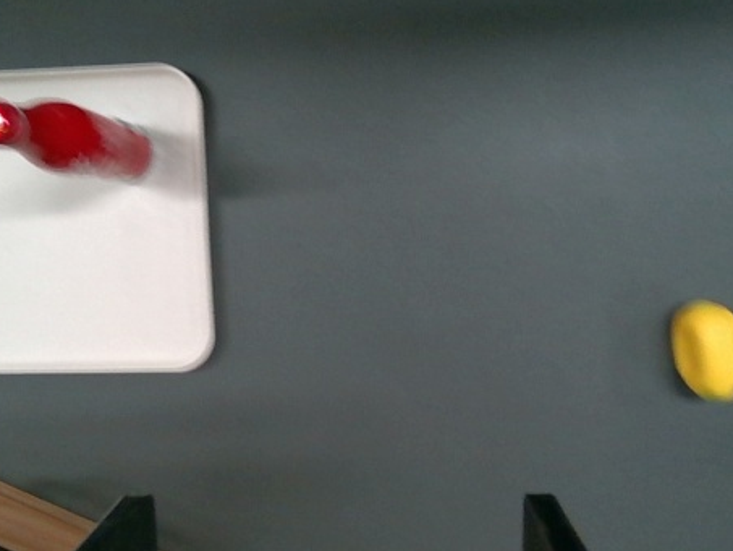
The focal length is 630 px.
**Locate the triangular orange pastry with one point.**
I can't see the triangular orange pastry here.

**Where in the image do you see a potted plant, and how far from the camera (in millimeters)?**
This photo doesn't show any potted plant.

